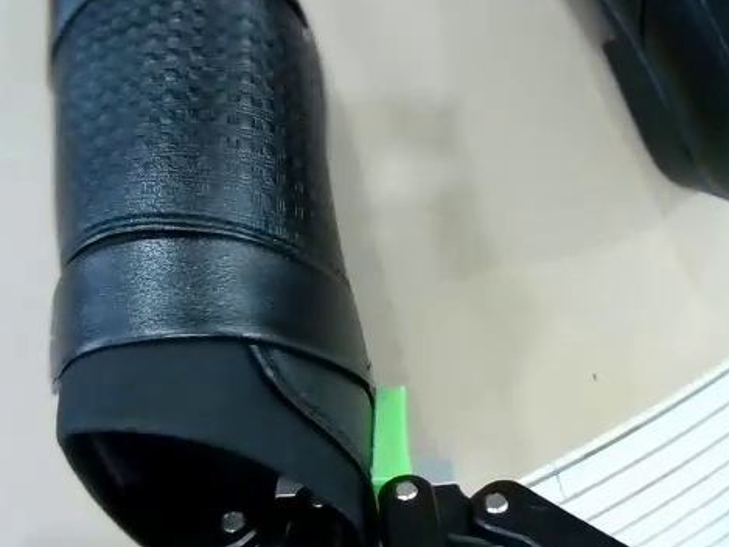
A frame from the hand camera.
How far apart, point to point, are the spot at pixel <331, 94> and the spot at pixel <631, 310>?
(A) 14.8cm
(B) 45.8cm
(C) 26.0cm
(A)
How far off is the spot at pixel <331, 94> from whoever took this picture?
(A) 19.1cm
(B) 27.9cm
(A)
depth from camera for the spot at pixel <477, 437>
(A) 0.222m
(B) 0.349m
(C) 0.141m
(A)
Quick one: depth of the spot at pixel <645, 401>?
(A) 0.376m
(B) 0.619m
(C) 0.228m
(C)
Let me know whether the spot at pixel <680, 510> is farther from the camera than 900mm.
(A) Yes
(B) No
(B)
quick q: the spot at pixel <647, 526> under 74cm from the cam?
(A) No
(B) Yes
(B)
